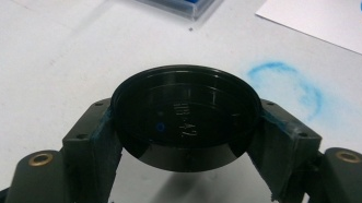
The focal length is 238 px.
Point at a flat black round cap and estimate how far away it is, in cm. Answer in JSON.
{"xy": [186, 117], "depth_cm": 9.4}
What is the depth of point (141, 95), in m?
0.095
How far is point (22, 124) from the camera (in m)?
0.163
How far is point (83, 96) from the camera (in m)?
0.167
